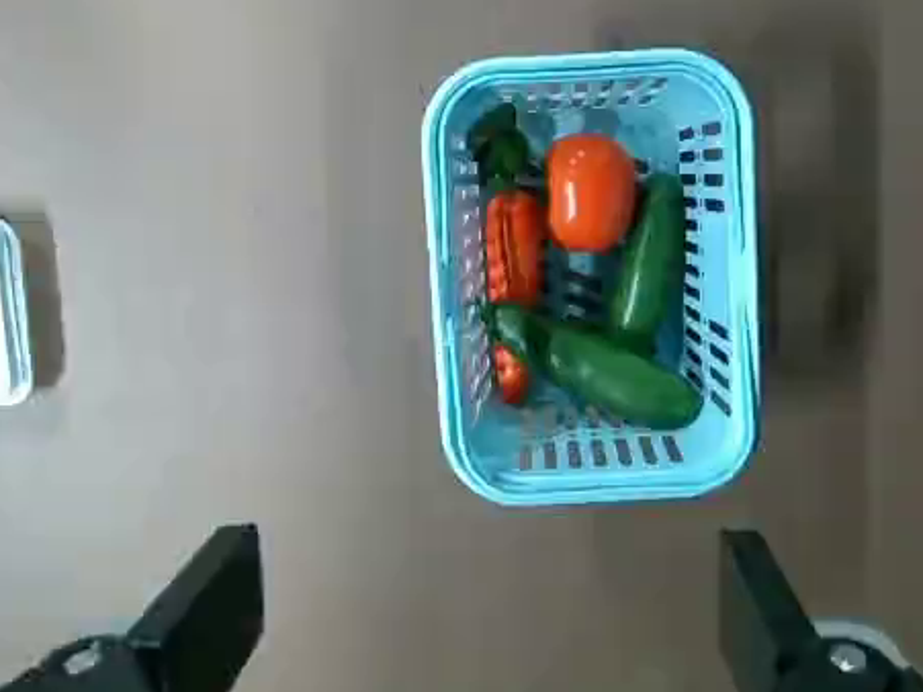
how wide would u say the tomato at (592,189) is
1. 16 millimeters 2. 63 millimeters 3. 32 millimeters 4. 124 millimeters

2

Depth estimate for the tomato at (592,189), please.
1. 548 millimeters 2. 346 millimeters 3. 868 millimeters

1

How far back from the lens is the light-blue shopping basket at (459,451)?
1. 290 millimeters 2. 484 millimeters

2

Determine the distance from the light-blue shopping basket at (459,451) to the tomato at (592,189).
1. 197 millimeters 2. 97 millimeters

1

